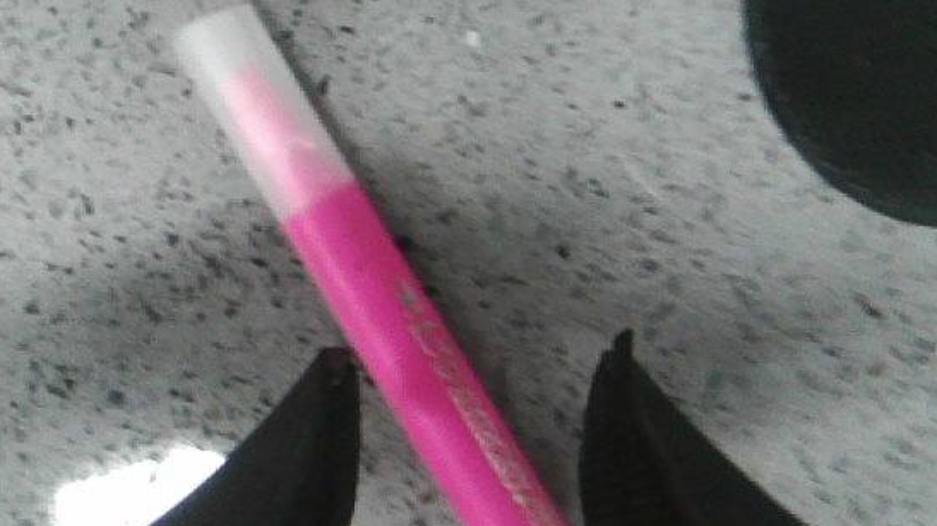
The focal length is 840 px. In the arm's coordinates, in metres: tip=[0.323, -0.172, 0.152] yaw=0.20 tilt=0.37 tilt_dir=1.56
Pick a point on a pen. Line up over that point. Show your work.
Pen: pixel (391, 343)
Where the gripper would land: (456, 366)
Gap right in the image ~ -0.011 m
Gap up in the image ~ 0.004 m
Image right, in the arm's axes = (cos(yaw), sin(yaw)) = (cos(0.20), sin(0.20)) = (0.980, 0.199)
Image up, in the arm's axes = (-sin(yaw), cos(yaw)) = (-0.199, 0.980)
Move = gap right * image right + gap up * image up = -0.011 * (0.980, 0.199) + 0.004 * (-0.199, 0.980) = (-0.012, 0.002) m
Goal = tip + move = (0.323, -0.172) + (-0.012, 0.002) = (0.311, -0.170) m
Distance to move = sqrt((-0.012)**2 + 0.002**2) = 0.012 m
Lined up to begin with (within 0.02 m)? 0.012 < 0.02, so yes
